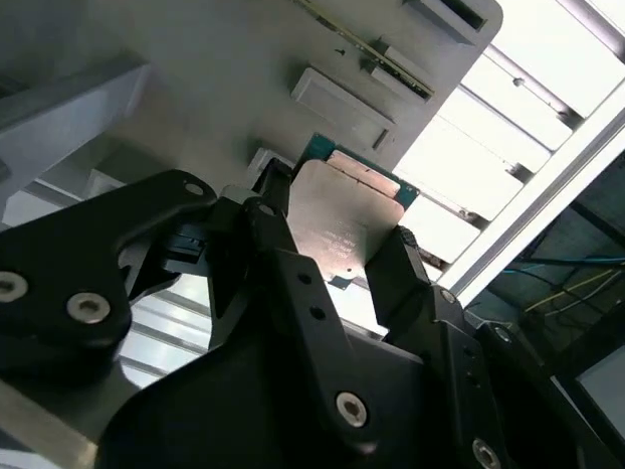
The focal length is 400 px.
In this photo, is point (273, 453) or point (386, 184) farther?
point (386, 184)

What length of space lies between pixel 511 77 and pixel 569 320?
1.52 meters

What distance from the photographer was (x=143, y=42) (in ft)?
0.64

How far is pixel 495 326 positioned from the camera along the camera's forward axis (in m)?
0.12

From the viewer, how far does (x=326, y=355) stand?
0.07m

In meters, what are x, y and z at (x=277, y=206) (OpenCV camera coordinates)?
(-0.010, -0.008, 0.117)

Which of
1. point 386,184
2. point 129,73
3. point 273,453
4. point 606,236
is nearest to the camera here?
point 273,453

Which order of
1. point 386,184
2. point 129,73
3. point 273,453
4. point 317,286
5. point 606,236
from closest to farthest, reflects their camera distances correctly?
point 273,453, point 317,286, point 386,184, point 129,73, point 606,236

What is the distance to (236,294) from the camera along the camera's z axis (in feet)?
0.33

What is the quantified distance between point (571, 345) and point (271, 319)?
1757 millimetres

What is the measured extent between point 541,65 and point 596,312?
155.1 centimetres

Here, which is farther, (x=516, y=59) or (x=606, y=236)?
(x=606, y=236)

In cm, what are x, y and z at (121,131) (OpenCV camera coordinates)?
(-10.5, -5.6, 21.6)

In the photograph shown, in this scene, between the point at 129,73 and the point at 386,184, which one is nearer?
the point at 386,184

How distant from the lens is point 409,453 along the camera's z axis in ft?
0.23

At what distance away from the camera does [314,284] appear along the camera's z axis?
0.09 meters

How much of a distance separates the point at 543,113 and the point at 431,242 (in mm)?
102

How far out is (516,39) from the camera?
0.21 m

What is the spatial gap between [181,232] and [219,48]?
133mm

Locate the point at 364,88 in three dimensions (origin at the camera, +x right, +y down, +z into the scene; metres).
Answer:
(0.027, -0.077, 0.210)

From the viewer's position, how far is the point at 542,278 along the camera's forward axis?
1.31 metres

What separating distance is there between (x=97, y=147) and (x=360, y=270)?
0.16 m

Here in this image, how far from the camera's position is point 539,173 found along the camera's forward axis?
0.816 ft
